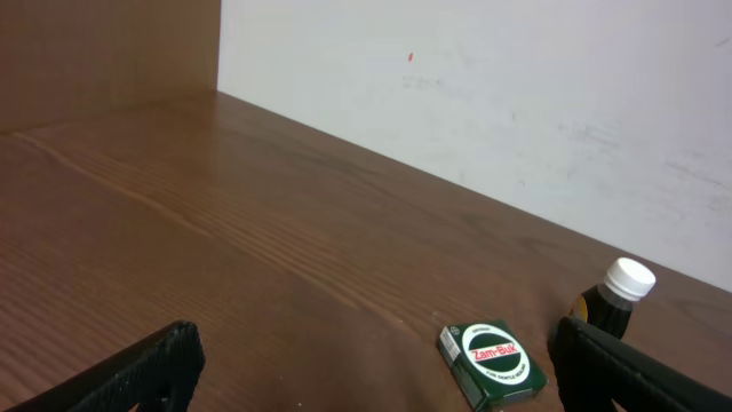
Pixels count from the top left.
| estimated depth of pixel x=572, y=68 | 496mm |
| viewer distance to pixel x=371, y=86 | 608mm |
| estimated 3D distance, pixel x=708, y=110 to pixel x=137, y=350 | 629mm |
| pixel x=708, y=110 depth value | 462mm |
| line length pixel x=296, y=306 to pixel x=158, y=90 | 486mm |
